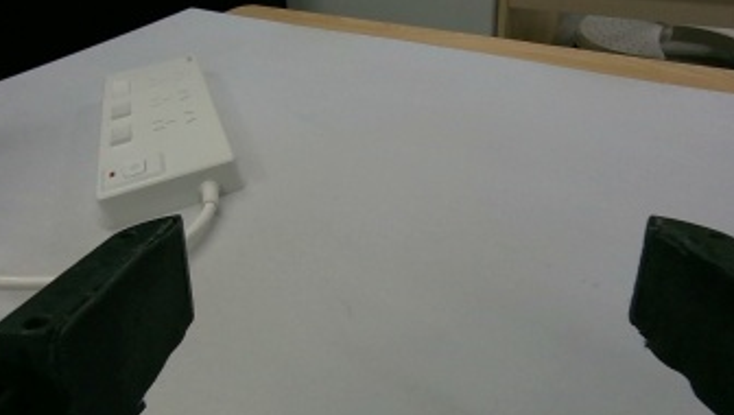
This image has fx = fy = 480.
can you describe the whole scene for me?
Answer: two dark gripper fingers stick in from the lower left and right over a mostly empty white surface. a white power strip sits toward the upper left with its cord running off to the left. behind the surface there's a light wooden edge, and some grey and white stuff is partly visible at the top right.
What's the camera's distance to the white power strip at <160, 129>? A rough figure will do.
Answer: ~34 cm.
What's the distance to the spot at pixel <403, 75> from the camera position? A rough figure will do.
Answer: ~43 cm.
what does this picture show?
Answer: a white power strip with a cord lies on a white tabletop, with two dark gripper fingers reaching in from the sides.
Give me the range from the camera to the spot at pixel <496, 363>. A rough figure will do.
Answer: ~20 cm.
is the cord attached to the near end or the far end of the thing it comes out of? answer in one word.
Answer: near
The spot at pixel <514, 324> is how far from the camera? A rough figure will do.
Answer: ~21 cm.
